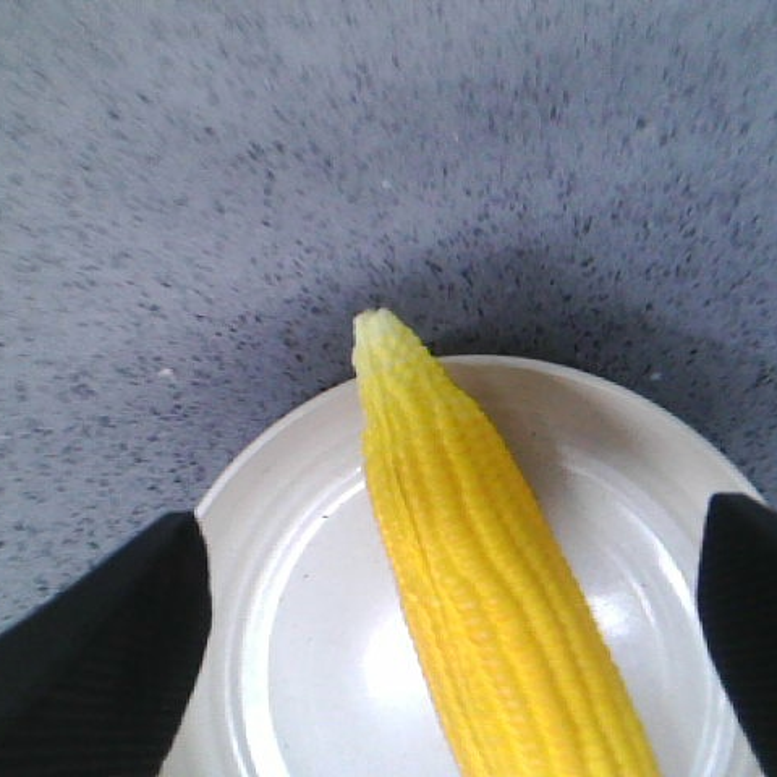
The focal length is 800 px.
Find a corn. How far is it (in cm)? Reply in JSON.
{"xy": [530, 696], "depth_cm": 20.0}
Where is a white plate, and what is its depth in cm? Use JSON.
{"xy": [311, 687], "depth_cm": 24.9}
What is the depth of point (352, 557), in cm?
24.9
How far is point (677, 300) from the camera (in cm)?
25.2
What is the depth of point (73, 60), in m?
0.274
